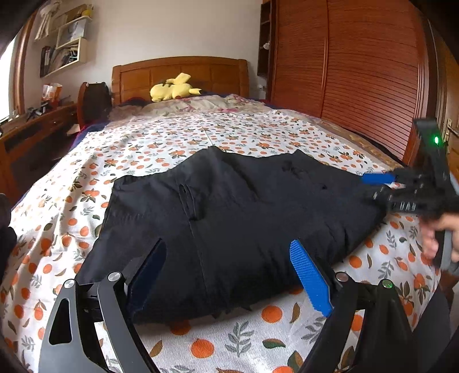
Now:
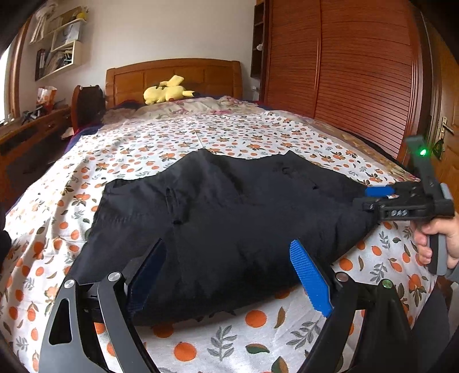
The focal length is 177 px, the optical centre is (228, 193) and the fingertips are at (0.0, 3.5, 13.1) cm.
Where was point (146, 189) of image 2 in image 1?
[157, 186]
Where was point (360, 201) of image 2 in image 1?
[367, 201]
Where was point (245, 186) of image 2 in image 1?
[256, 184]
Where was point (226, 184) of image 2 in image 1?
[237, 182]
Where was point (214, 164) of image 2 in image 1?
[225, 161]
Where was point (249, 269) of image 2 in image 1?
[265, 266]
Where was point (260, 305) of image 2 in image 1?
[276, 300]
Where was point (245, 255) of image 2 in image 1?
[262, 251]
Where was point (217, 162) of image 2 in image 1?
[227, 160]
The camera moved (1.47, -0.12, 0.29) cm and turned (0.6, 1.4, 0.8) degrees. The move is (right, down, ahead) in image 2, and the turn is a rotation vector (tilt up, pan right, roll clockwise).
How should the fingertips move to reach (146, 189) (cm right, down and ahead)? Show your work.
Match in image 1: (157, 186)
Lens distortion: small
With the camera's turn undone = (157, 186) rotated by (-0.6, -1.4, -0.8) degrees = (152, 189)
Parallax in x = 152 - 146 = 6 px, too small to triangulate
Estimated depth ≈ 28.2 cm
Right of the camera ≈ -14.2 cm
Down from the camera ≈ -0.7 cm
Offset = (right, down, depth) - fingertips = (-14.2, -0.7, 28.2) - (0.0, 3.5, 13.1) = (-14.2, -4.2, 15.1) cm
Is that point where the fingertips would close? no
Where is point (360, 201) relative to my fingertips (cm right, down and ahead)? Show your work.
Match in image 1: (367, 201)
Lens distortion: too large to triangulate
Estimated depth ≈ 21.8 cm
Right of the camera ≈ 20.5 cm
Down from the camera ≈ 1.3 cm
Offset = (right, down, depth) - fingertips = (20.5, 1.3, 21.8) - (0.0, 3.5, 13.1) = (20.5, -2.2, 8.7) cm
Is that point where the fingertips would close? no
